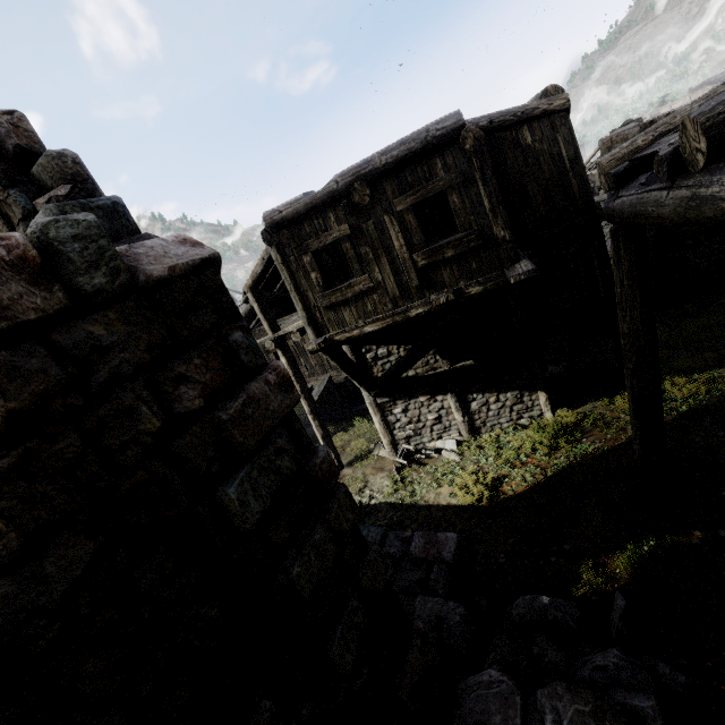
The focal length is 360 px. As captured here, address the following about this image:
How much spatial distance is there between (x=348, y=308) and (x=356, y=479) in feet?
20.8

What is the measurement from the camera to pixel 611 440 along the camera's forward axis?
862 centimetres

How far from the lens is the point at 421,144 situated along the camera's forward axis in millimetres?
6789

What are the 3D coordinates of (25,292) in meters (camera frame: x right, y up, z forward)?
(-1.56, 0.32, 1.68)

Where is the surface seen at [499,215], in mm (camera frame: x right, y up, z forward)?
(2637, 2834, 7004)

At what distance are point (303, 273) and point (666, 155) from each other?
21.1 feet

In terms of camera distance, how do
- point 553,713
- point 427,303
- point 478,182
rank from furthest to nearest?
point 427,303 > point 478,182 > point 553,713

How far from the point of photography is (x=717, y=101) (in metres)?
2.79

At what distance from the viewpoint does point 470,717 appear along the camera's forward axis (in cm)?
403

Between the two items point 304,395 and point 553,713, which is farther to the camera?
point 304,395

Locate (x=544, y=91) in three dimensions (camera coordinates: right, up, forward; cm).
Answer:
(409, 610, 815)

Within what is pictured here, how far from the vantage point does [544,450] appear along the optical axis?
919 cm

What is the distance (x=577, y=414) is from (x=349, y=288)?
7.14 m

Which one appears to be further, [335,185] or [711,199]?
[335,185]

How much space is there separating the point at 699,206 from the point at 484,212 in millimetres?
4412

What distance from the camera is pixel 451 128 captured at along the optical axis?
662cm

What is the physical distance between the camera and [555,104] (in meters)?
8.03

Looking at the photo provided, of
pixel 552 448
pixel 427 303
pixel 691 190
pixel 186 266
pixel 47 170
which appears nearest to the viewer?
pixel 186 266

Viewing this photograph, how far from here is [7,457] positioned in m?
1.55

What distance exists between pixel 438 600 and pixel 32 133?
7205 millimetres

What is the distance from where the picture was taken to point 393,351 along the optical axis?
35.6 ft

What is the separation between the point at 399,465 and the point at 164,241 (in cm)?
1040

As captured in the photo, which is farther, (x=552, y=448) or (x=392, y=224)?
(x=552, y=448)
